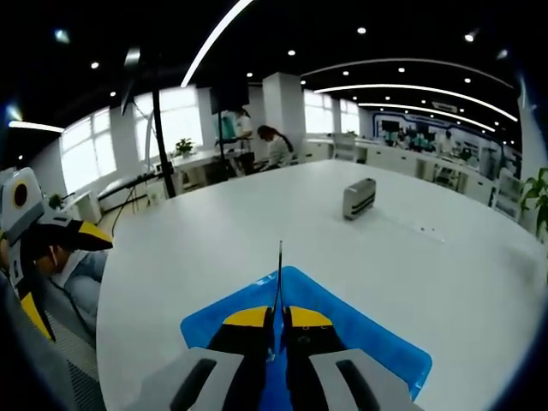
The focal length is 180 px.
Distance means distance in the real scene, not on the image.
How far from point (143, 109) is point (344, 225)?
4536mm

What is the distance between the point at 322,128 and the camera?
5000 mm

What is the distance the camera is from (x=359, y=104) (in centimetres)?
506.3

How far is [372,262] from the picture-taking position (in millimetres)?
239

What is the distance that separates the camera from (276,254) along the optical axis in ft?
0.910

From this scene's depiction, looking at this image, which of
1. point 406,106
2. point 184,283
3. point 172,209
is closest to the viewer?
point 184,283

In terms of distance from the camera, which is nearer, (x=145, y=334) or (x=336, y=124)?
(x=145, y=334)

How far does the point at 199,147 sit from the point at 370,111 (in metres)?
5.966

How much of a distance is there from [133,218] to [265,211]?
440 mm

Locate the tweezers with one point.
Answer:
(280, 270)

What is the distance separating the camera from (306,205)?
17.33 inches

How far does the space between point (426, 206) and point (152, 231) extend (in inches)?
29.48

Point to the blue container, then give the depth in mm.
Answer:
(377,338), 100 mm

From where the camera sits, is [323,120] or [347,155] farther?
[323,120]

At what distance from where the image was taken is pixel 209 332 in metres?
0.124

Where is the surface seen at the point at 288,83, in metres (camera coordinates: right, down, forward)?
(0.283, -3.027, 3.190)

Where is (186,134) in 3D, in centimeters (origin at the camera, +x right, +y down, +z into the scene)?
(-208.9, -196.5, 349.9)

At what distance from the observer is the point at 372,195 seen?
1.240 ft

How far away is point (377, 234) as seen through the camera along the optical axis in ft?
0.997
